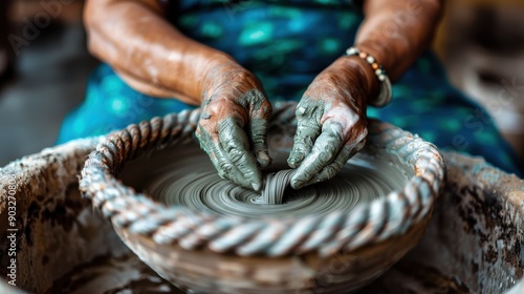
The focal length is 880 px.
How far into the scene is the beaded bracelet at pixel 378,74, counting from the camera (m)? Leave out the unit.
0.894
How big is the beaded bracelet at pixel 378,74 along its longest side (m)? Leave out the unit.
0.065
